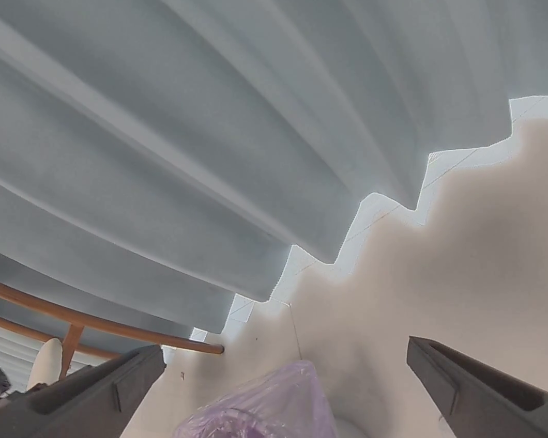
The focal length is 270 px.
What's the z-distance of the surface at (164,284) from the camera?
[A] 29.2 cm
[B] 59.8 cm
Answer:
[B]
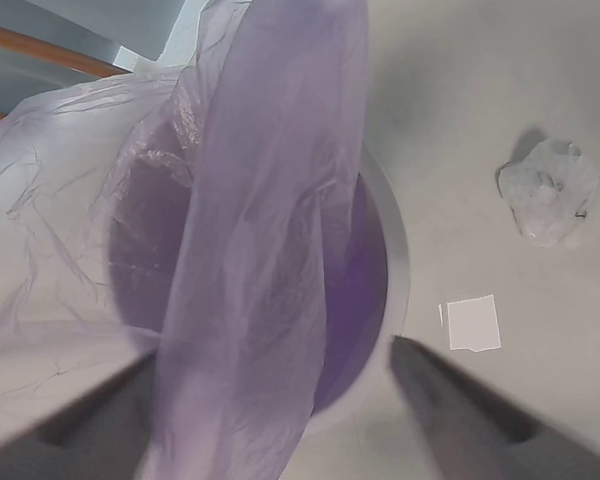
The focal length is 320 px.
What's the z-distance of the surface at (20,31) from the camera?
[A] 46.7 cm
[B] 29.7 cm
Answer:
[B]
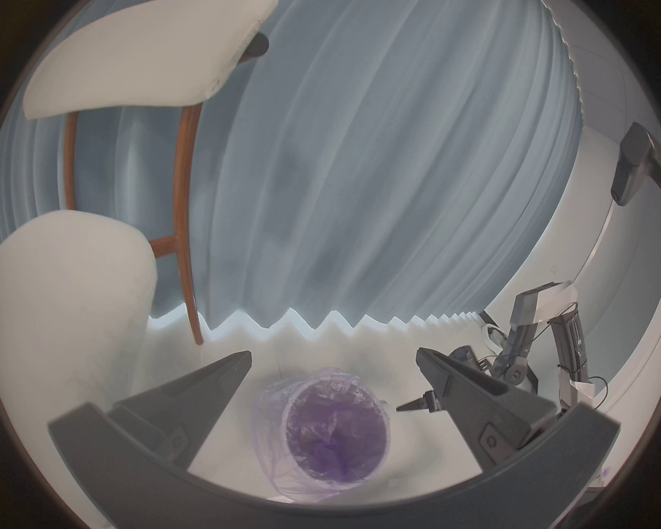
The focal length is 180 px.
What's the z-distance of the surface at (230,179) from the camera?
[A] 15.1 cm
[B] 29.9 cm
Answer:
[B]
